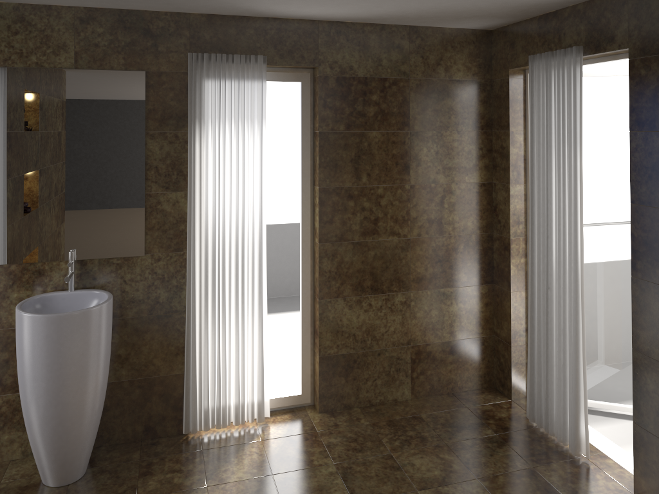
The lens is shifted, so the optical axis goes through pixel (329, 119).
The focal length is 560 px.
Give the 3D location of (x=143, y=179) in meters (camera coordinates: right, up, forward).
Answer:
(-1.08, -0.35, 3.24)

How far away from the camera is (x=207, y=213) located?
10.8ft

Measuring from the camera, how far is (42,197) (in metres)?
3.08

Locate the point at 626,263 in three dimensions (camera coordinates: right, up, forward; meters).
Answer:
(1.90, -0.92, 3.56)

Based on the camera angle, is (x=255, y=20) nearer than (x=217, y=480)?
No

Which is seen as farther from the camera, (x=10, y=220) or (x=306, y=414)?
(x=306, y=414)

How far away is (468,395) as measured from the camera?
3.75 meters

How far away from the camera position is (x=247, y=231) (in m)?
3.38

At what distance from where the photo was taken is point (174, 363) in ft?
10.7

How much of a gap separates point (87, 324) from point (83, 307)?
0.34 m

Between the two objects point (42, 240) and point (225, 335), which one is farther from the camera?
point (225, 335)

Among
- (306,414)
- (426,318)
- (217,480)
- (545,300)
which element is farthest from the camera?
(426,318)

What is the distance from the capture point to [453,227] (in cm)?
381

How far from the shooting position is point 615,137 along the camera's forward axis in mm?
3594

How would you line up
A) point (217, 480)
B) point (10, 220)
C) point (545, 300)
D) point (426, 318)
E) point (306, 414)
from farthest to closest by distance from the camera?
point (426, 318) > point (306, 414) > point (545, 300) > point (10, 220) > point (217, 480)

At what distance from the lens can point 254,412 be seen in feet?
11.1

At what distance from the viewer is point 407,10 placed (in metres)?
3.29

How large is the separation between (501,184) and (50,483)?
309 centimetres

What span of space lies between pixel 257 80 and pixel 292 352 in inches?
95.4

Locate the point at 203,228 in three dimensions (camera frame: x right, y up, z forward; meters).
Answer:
(-0.75, -0.65, 3.29)

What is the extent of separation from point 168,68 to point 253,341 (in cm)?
172

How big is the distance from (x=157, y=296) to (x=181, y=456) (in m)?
0.86

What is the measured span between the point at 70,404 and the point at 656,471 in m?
2.82
